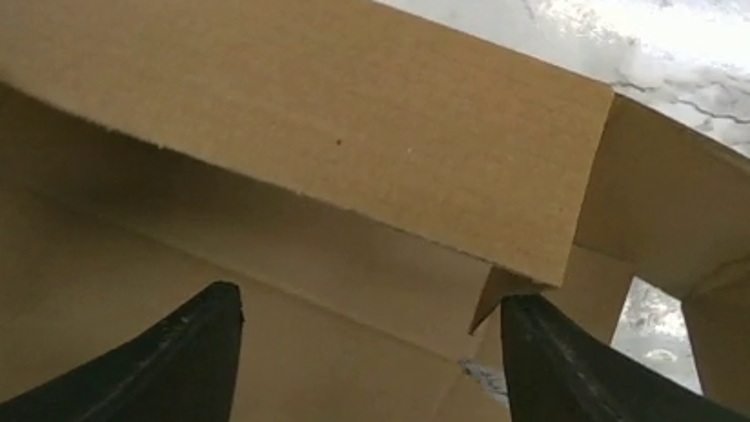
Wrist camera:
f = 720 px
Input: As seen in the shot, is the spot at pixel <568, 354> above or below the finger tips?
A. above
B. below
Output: B
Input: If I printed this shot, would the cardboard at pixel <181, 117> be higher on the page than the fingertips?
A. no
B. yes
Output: B
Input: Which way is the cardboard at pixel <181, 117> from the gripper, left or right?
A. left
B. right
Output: A
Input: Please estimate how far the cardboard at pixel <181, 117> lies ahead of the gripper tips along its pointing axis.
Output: 1.6 centimetres
